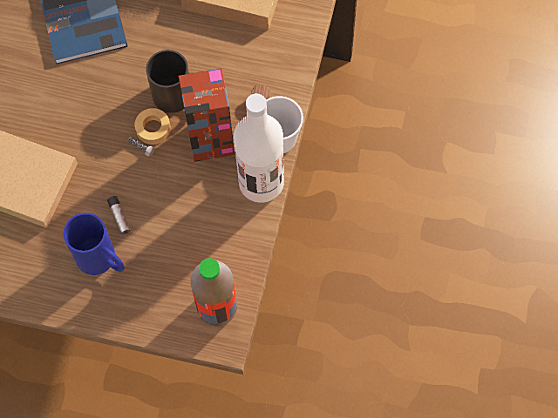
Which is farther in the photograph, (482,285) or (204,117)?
(482,285)

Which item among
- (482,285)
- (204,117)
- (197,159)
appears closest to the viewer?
(204,117)

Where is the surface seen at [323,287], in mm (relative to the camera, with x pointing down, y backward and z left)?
(168, -2718, -94)

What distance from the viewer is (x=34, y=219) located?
2.095 m

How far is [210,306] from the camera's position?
1.947 meters

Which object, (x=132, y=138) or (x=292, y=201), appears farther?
(x=292, y=201)

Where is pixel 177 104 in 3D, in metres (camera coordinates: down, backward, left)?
(-0.176, -2.163, 0.172)

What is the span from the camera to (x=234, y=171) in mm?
2147

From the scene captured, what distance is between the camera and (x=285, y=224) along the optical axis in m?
2.772

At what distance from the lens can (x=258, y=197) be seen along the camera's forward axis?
210.4 cm

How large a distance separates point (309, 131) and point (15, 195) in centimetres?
91.2

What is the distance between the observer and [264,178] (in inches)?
79.99

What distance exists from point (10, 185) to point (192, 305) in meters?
0.364

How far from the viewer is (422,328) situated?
105.64 inches

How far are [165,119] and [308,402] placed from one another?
30.14 inches

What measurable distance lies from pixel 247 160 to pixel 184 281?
244 millimetres

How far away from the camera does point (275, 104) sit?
6.943 feet
